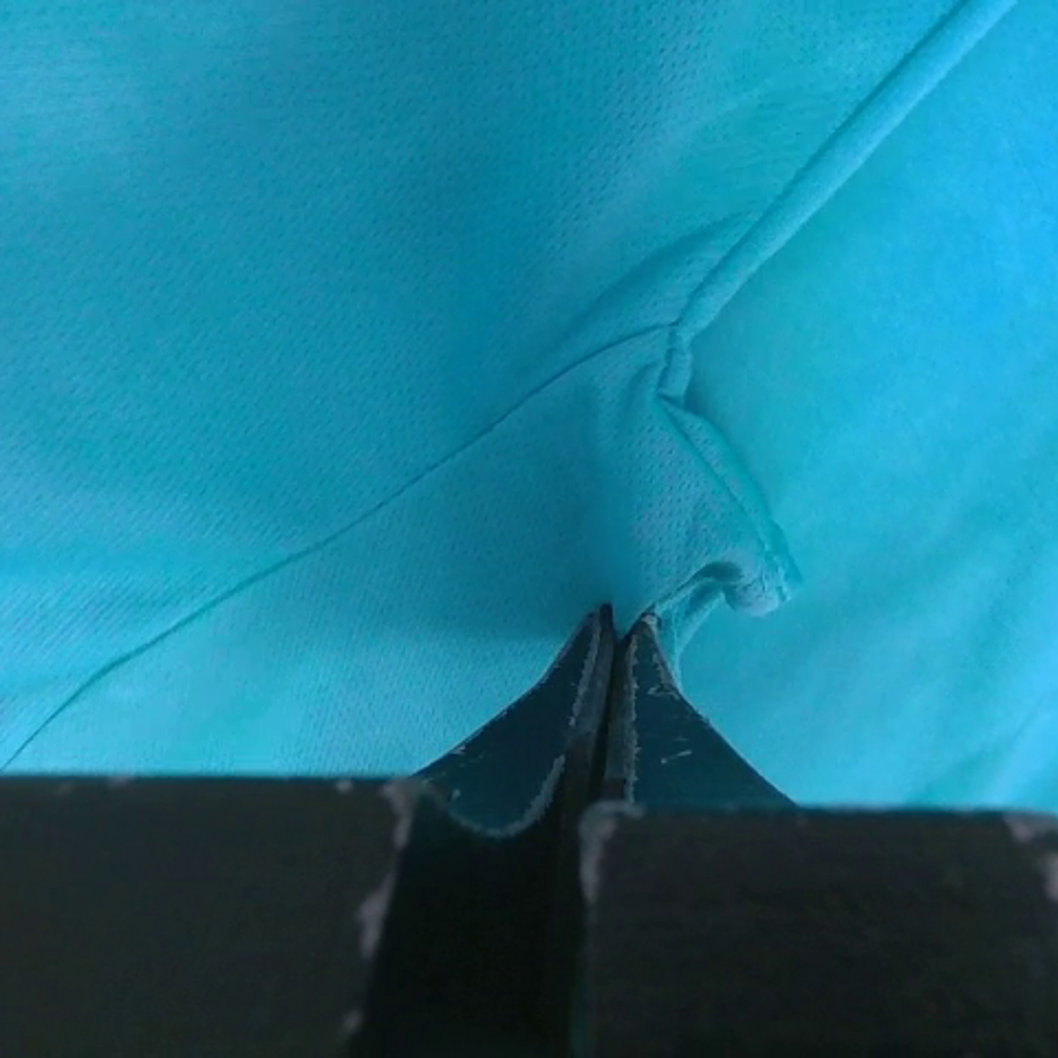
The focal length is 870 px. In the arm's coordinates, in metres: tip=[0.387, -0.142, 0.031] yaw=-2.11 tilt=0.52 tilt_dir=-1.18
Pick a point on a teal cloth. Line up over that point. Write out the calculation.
Teal cloth: at (397, 331)
Spot straight below the gripper: (607, 609)
Offset right in the picture ~ -0.030 m
Offset up in the picture ~ 0.052 m
Picture right, in the arm's axes = (cos(yaw), sin(yaw)) = (cos(-2.11), sin(-2.11)) = (-0.513, -0.858)
Picture up, in the arm's axes = (-sin(yaw), cos(yaw)) = (0.858, -0.513)
Move = offset right * picture right + offset up * picture up = -0.030 * (-0.513, -0.858) + 0.052 * (0.858, -0.513) = (0.060, -0.001) m
Goal = tip + move = (0.387, -0.142) + (0.060, -0.001) = (0.447, -0.143) m
Length of the move = sqrt(0.060**2 + (-0.001)**2) = 0.060 m
Lined up before moving (within 0.02 m)? 0.060 >= 0.02, so no
